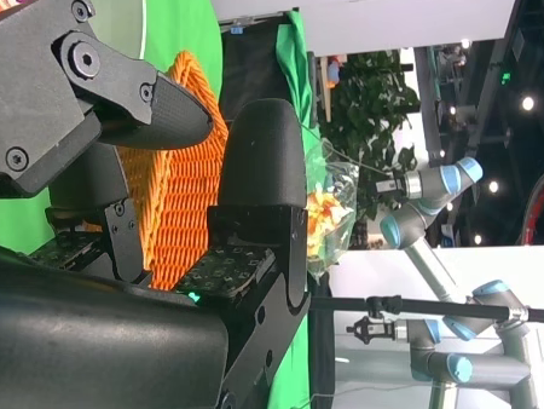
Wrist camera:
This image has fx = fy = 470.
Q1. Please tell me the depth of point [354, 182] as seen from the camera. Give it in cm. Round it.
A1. 115 cm

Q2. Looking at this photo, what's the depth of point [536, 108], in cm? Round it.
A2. 538 cm

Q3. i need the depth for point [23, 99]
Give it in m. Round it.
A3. 0.09 m

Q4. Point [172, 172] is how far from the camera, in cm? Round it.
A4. 55 cm

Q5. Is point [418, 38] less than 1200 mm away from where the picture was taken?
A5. no

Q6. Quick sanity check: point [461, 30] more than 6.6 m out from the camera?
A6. no

